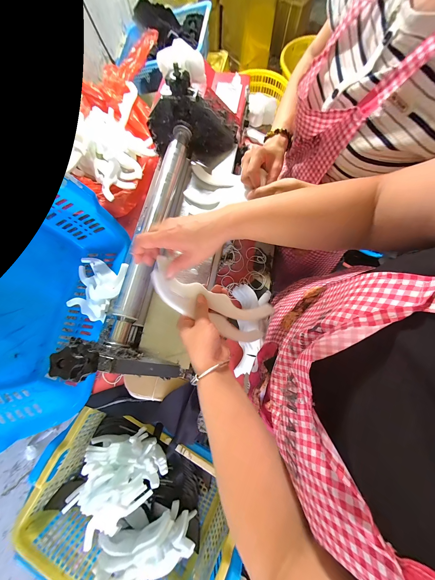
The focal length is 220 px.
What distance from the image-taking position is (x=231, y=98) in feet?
1.823

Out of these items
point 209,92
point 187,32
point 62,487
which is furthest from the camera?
point 187,32

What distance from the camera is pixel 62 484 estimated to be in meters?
0.611

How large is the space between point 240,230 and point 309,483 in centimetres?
27.2

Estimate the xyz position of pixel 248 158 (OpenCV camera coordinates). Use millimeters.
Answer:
(58, -246, 406)

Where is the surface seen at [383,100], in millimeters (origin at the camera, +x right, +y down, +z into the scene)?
(213, -244, 278)

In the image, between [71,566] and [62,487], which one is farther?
[62,487]

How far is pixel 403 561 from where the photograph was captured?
11.6cm

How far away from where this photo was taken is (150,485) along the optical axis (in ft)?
1.622

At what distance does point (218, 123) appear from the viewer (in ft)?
1.506

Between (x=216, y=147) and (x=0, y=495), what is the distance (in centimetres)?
118.5

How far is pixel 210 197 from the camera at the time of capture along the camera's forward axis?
1.509 feet

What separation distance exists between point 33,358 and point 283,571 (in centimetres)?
64.9

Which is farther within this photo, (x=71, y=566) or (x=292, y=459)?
(x=71, y=566)

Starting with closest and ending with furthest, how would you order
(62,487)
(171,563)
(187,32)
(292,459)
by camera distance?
(292,459) < (171,563) < (62,487) < (187,32)

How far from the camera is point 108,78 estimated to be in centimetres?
65.1

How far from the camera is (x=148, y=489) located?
1.604ft

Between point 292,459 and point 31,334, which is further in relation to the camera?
point 31,334

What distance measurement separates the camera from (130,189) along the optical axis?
601 mm

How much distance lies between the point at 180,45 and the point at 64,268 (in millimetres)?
604

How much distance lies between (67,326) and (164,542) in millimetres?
582

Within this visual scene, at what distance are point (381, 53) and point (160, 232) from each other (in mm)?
365

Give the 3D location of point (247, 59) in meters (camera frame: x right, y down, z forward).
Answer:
(0.188, -1.431, 1.342)
